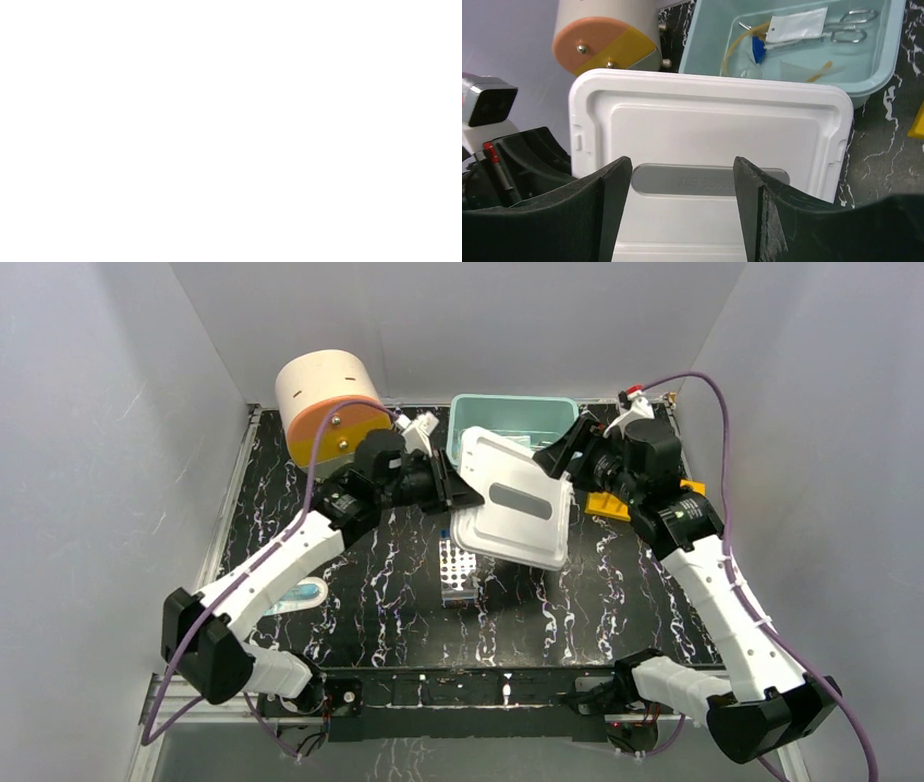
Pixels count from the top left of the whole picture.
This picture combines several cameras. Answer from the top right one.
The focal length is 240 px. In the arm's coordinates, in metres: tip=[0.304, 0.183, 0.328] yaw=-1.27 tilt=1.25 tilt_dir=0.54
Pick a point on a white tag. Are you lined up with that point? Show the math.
White tag: pixel (796, 24)
Where the gripper would land if it went straight down: (799, 187)
Offset right in the picture ~ 0.044 m
Offset up in the picture ~ 0.283 m
Picture right, in the arm's axes = (cos(yaw), sin(yaw)) = (cos(-1.27), sin(-1.27)) = (0.296, -0.955)
Picture up, in the arm's axes = (-sin(yaw), cos(yaw)) = (0.955, 0.296)
Move = offset right * picture right + offset up * picture up = 0.044 * (0.296, -0.955) + 0.283 * (0.955, 0.296) = (0.283, 0.042) m
Goal = tip + move = (0.304, 0.183) + (0.283, 0.042) = (0.587, 0.225) m
Distance to move = sqrt(0.283**2 + 0.042**2) = 0.286 m
Lined up (within 0.02 m)? 0.286 >= 0.02, so no
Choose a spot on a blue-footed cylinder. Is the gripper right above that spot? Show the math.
Blue-footed cylinder: pixel (757, 52)
Where the gripper would land if it went straight down: (799, 187)
Offset right in the picture ~ -0.032 m
Offset up in the picture ~ 0.254 m
Picture right, in the arm's axes = (cos(yaw), sin(yaw)) = (cos(-1.27), sin(-1.27)) = (0.296, -0.955)
Picture up, in the arm's axes = (-sin(yaw), cos(yaw)) = (0.955, 0.296)
Move = offset right * picture right + offset up * picture up = -0.032 * (0.296, -0.955) + 0.254 * (0.955, 0.296) = (0.233, 0.106) m
Goal = tip + move = (0.304, 0.183) + (0.233, 0.106) = (0.537, 0.289) m
Distance to move = sqrt(0.233**2 + 0.106**2) = 0.256 m
Lined up (within 0.02 m)? 0.256 >= 0.02, so no
